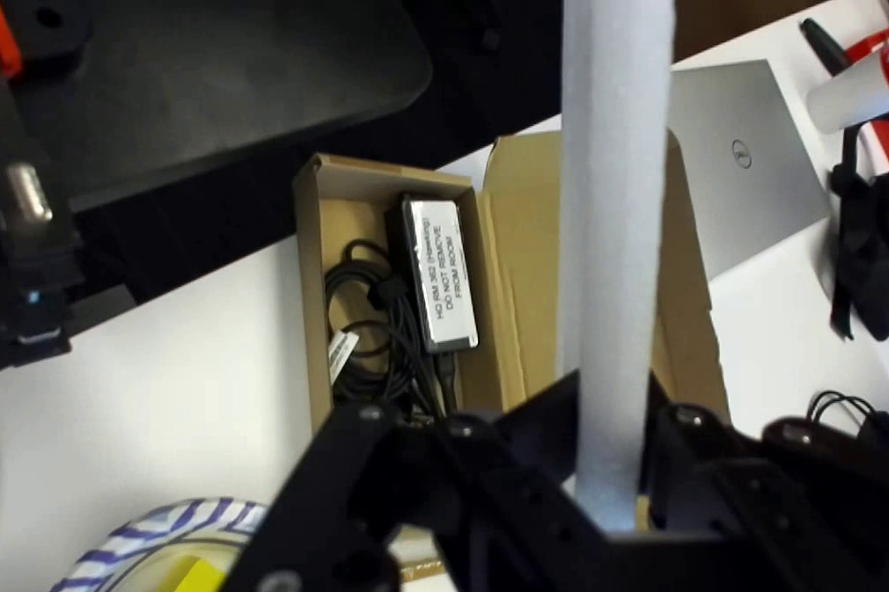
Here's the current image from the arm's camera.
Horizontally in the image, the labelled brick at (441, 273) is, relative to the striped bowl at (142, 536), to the right.
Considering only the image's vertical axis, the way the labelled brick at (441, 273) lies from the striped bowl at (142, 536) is up.
